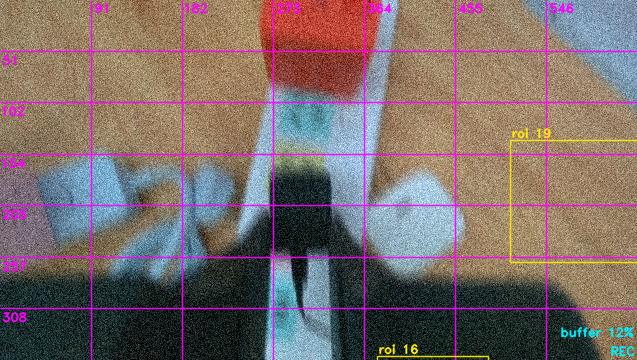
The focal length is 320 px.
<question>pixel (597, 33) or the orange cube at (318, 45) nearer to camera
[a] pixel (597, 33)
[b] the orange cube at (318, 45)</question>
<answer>[b]</answer>
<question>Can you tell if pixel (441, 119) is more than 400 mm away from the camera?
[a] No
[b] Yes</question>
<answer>[a]</answer>
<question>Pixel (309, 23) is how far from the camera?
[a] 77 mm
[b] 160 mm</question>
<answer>[b]</answer>
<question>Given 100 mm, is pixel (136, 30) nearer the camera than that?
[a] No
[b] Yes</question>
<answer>[a]</answer>
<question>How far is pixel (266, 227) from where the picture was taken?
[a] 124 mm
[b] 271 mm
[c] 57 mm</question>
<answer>[a]</answer>
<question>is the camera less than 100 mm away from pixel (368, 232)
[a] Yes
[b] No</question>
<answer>[b]</answer>
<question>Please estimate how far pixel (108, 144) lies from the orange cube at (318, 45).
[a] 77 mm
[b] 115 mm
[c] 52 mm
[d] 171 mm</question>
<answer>[d]</answer>
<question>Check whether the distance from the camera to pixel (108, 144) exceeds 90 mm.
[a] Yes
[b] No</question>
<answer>[a]</answer>
